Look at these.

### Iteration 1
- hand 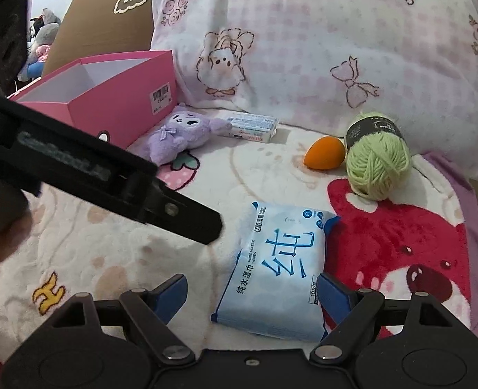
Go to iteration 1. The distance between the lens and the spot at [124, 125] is 329 mm.
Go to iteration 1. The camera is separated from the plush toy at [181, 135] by 309 mm.

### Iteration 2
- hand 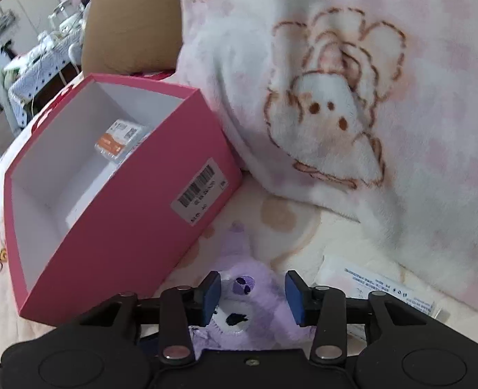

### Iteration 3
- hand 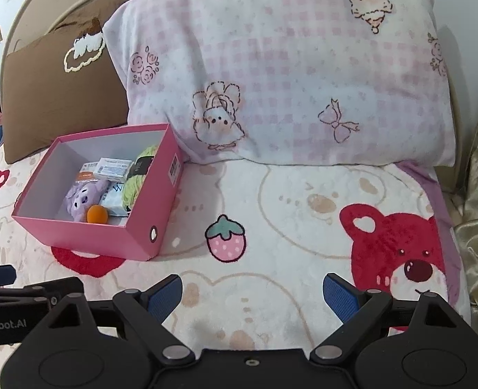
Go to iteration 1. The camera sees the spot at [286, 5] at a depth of 321 mm.
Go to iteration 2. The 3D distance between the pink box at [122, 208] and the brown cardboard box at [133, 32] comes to 396 mm.
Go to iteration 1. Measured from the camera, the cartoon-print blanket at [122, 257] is 212 mm away.
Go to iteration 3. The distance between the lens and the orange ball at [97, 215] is 400 mm.
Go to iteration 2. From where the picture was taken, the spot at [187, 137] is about 170 mm away.
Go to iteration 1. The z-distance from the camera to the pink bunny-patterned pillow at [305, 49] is 325 mm.
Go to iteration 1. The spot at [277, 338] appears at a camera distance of 156 mm.
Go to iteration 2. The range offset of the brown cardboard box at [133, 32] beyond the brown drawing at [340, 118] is 236 mm.
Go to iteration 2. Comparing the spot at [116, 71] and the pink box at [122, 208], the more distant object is the spot at [116, 71].
